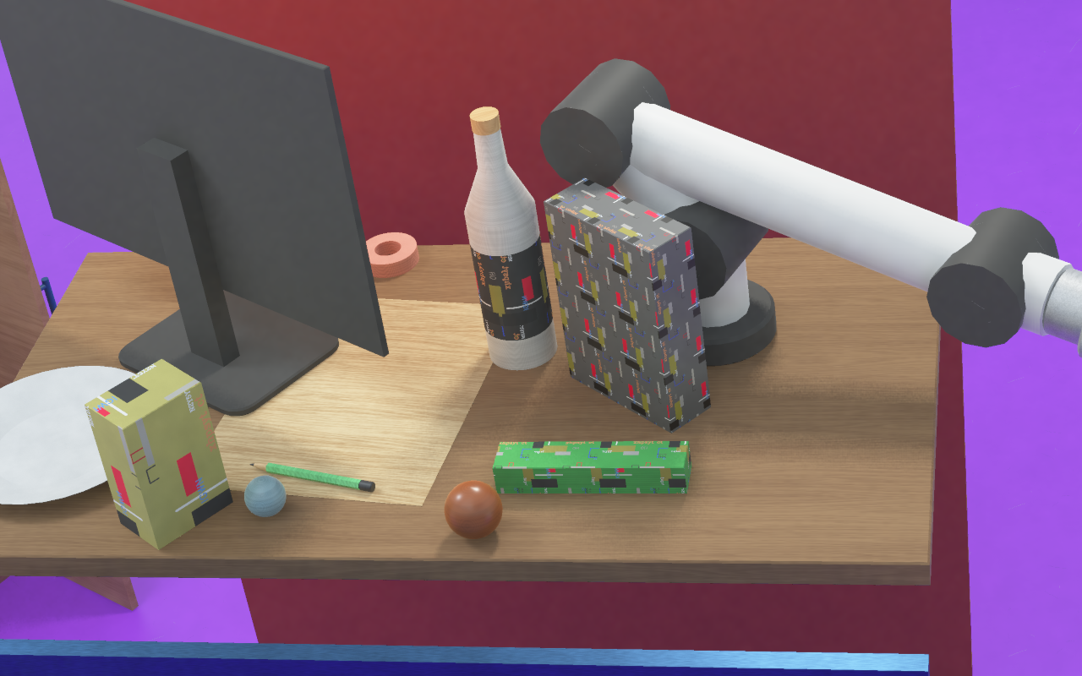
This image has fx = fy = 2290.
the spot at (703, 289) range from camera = 2.41 m
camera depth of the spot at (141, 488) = 2.28 m
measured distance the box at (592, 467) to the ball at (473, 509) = 0.13 m
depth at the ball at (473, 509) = 2.24 m
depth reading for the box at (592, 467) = 2.29 m
